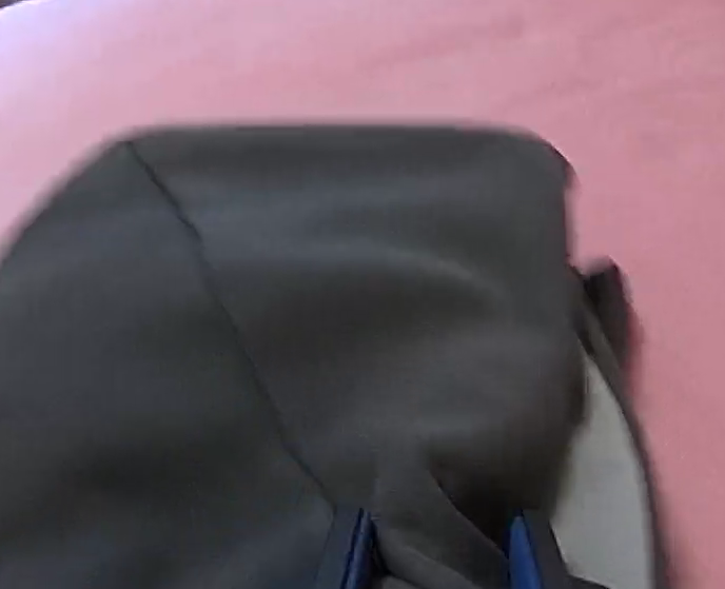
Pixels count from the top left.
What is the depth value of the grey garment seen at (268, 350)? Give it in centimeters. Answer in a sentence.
From where the picture was taken, the grey garment seen at (268, 350) is about 16.1 centimeters away.
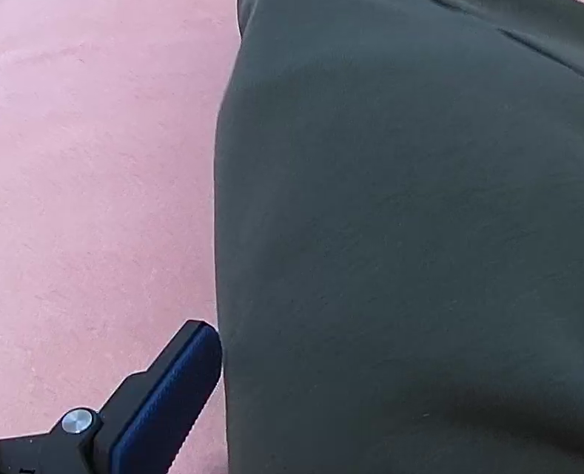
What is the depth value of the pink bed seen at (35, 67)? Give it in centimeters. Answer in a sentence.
From where the picture was taken, the pink bed seen at (35, 67) is about 22.6 centimeters away.
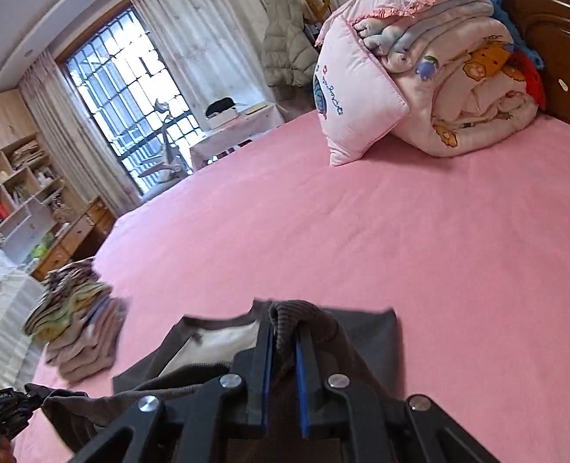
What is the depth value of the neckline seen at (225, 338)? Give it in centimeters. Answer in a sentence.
From where the picture was taken, the neckline seen at (225, 338) is about 41.2 centimeters away.
